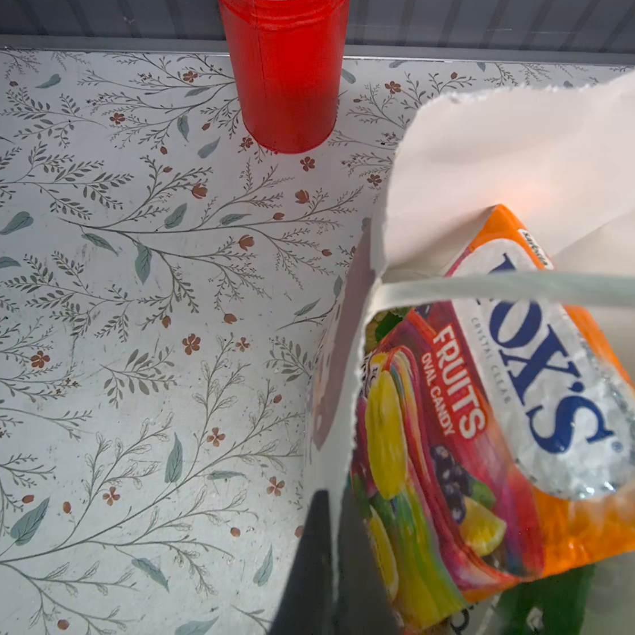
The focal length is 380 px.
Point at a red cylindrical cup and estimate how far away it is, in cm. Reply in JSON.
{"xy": [283, 33], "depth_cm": 29.7}
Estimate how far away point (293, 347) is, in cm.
35.0
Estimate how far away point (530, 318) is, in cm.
13.2
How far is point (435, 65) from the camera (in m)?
0.473
